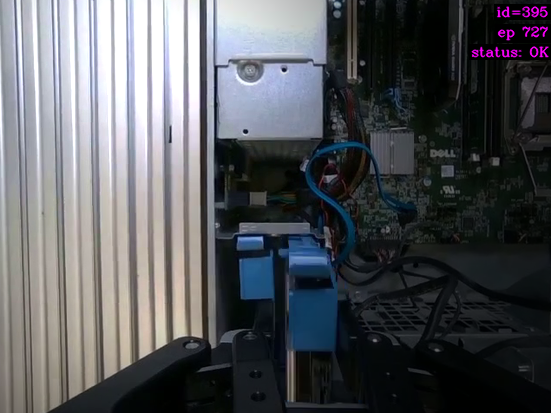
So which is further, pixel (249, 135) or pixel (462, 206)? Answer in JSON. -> {"answer": "pixel (462, 206)"}
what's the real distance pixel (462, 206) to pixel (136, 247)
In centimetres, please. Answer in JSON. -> {"answer_cm": 34.3}
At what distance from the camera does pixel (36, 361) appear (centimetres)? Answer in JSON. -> {"answer_cm": 36.2}
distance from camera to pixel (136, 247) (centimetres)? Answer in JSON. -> {"answer_cm": 36.4}
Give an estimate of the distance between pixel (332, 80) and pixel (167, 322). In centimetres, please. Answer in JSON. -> {"answer_cm": 29.2}
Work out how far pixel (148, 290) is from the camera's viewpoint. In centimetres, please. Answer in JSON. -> {"answer_cm": 36.4}
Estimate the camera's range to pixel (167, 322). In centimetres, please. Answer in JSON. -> {"answer_cm": 36.5}
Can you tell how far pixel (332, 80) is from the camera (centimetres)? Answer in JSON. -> {"answer_cm": 28.5}
